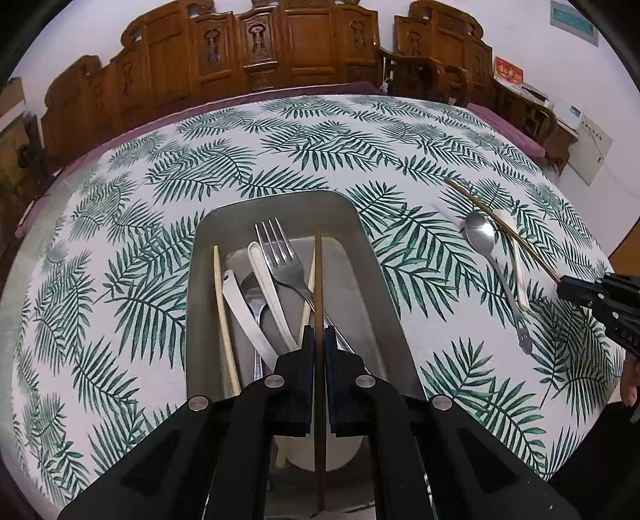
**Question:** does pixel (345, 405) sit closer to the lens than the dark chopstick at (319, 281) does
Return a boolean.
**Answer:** true

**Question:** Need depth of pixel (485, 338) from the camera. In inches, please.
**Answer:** 6.8in

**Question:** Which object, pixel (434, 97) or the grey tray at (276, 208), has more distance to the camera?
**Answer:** pixel (434, 97)

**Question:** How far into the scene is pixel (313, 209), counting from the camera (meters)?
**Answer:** 0.201m

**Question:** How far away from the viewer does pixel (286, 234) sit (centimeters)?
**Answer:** 21.9cm

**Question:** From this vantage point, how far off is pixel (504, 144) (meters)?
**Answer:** 0.423m

